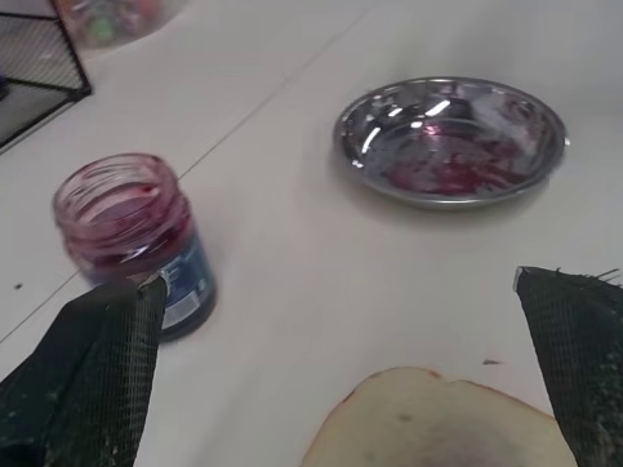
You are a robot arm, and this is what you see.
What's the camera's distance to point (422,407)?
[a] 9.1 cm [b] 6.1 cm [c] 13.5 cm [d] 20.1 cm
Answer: d
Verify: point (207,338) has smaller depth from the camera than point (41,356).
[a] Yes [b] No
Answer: b
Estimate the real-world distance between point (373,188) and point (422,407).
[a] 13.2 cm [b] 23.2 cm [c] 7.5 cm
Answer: a
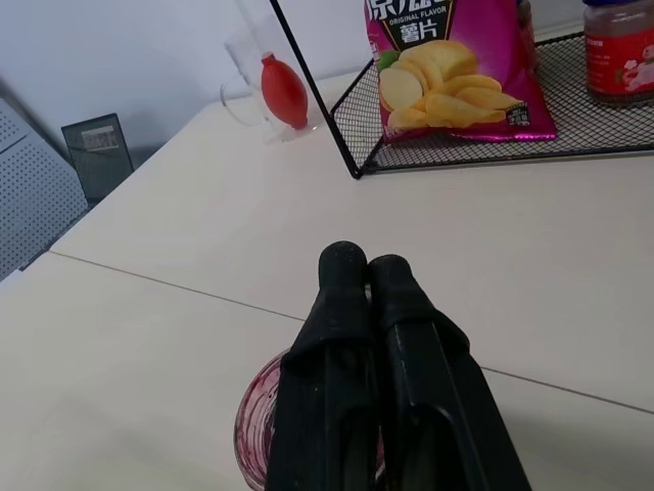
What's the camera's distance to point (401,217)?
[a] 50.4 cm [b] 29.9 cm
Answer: b
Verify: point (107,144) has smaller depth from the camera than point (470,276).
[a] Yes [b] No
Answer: b
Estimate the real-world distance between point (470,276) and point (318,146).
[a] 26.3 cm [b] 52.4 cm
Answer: a
